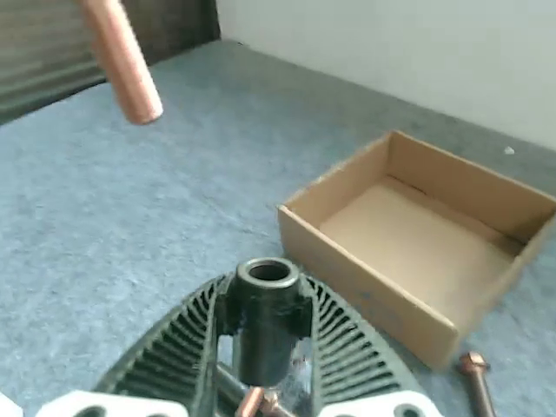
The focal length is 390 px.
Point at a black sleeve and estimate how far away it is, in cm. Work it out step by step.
Pixel: (265, 320)
Opposite edges: (254, 385), (278, 258)
Span in the image = sqrt((278 - 254)**2 + (385 - 258)**2) = 129 px
Actual span ~ 4.0 cm
Distance from the camera = focal length * actual span / span in the image = 390 * 4.0 / 129 = 12.1 cm
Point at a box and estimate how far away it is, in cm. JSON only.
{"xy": [426, 248], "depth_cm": 33.2}
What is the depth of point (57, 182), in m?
0.438
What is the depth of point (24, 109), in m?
0.598
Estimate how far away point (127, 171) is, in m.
0.445
